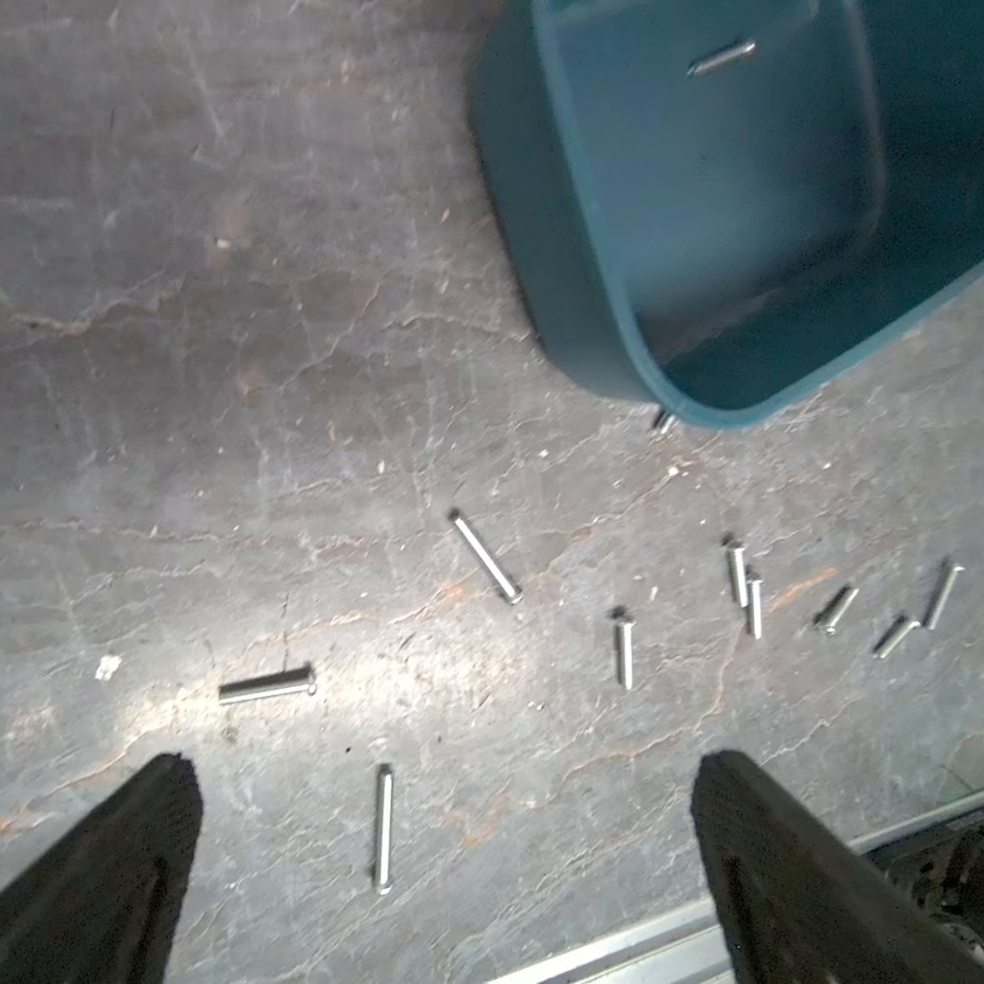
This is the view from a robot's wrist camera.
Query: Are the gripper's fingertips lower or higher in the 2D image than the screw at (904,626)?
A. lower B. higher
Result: A. lower
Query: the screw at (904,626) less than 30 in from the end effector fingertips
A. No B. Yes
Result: B. Yes
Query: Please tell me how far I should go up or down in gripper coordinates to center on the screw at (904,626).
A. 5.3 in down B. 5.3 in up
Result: A. 5.3 in down
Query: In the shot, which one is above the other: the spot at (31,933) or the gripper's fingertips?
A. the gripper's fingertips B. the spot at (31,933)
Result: A. the gripper's fingertips
